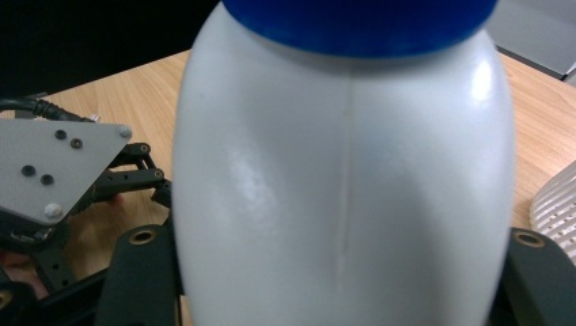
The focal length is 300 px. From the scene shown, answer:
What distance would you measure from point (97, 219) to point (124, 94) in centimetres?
17.0

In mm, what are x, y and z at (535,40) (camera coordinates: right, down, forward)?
(1128, -557, 1332)

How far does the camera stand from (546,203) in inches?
8.94

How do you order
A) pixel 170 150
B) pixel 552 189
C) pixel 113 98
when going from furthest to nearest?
pixel 113 98
pixel 170 150
pixel 552 189

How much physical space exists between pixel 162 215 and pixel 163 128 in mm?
108

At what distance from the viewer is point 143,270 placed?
6.4 cm

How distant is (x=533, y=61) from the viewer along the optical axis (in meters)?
1.373

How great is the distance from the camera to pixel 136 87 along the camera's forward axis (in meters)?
0.360

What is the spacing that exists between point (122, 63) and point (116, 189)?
3.283ft

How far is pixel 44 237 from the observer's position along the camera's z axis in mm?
153

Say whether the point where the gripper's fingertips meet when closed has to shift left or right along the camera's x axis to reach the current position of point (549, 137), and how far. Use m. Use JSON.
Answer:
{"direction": "right", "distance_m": 0.264}

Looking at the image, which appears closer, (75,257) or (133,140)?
(75,257)

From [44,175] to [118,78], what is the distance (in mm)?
294

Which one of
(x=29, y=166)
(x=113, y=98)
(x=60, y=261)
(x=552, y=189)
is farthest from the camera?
(x=113, y=98)

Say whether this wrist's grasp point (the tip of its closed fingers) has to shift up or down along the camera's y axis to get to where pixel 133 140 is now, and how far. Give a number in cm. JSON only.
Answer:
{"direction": "up", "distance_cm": 2.9}

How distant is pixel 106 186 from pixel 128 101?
0.188 m

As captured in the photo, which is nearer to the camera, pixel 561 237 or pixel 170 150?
pixel 561 237

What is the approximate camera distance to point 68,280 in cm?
15.7

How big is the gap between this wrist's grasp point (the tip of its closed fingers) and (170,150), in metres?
0.226

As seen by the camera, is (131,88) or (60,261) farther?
(131,88)

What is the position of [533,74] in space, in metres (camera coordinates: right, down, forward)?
(0.315, -0.114, 0.376)

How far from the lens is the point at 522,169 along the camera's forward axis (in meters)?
0.280

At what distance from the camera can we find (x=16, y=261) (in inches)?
6.12

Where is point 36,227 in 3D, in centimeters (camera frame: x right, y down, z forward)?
(-10.7, 2.8, 12.4)

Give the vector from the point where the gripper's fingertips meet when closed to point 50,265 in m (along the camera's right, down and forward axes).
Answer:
(-0.134, 0.048, 0.043)

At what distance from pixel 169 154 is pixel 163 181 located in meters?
0.077

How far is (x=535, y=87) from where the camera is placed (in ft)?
1.177
